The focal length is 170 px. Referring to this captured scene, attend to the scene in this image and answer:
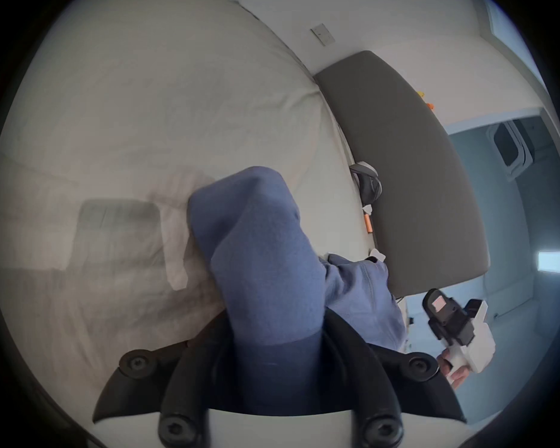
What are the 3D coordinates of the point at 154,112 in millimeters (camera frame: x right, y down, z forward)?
(-89, -79, 82)

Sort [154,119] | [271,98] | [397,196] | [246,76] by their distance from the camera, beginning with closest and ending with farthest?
[154,119] → [246,76] → [271,98] → [397,196]

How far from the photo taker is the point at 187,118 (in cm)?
10.5

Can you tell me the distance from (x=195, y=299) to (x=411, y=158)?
80.6 centimetres

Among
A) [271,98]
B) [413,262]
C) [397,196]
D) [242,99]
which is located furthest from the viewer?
[397,196]

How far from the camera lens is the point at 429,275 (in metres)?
0.454

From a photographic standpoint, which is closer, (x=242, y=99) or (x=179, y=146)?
(x=179, y=146)

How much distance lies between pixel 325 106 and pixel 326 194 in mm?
635

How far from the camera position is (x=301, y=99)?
1.197 feet

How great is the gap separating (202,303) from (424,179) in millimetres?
772

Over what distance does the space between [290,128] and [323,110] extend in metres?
0.446

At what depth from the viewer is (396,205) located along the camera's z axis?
57.4 centimetres

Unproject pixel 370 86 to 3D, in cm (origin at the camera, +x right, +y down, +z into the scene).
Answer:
(50.3, -77.2, 66.0)

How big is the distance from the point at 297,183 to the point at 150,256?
18.4 centimetres

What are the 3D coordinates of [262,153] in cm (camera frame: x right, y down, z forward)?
(-1.9, -7.5, 17.3)

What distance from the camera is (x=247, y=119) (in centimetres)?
16.7

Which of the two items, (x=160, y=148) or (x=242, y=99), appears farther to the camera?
(x=242, y=99)

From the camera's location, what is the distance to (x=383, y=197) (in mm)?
613

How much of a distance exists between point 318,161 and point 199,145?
9.88 inches

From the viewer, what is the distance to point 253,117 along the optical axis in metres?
0.177

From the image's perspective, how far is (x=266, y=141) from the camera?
0.185 m

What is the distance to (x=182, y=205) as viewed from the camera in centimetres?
9.2

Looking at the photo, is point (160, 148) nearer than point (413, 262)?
Yes
